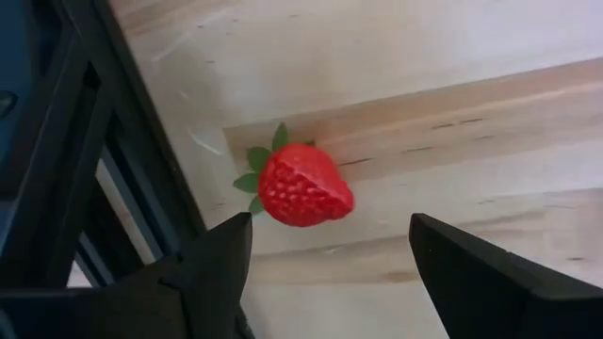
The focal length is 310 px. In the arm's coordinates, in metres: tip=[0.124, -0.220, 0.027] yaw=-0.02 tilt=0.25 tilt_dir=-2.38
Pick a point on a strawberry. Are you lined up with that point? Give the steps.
Strawberry: pixel (304, 193)
Going straight down, the gripper lands at: (332, 221)
Error right in the image ≈ -0.010 m
Error up in the image ≈ 0.011 m
Image right, in the arm's axes = (cos(yaw), sin(yaw)) = (cos(-0.02), sin(-0.02)) = (1.000, -0.020)
Image up, in the arm's axes = (-sin(yaw), cos(yaw)) = (0.020, 1.000)
Move = error right · image right + error up · image up = -0.010 · (1.000, -0.020) + 0.011 · (0.020, 1.000) = (-0.010, 0.011) m
New position = tip + move = (0.124, -0.220) + (-0.010, 0.011) = (0.114, -0.209) m
Distance to move = √((-0.010)² + 0.011²) = 0.015 m
Lined up (within 0.02 m)? 0.015 < 0.02, so yes
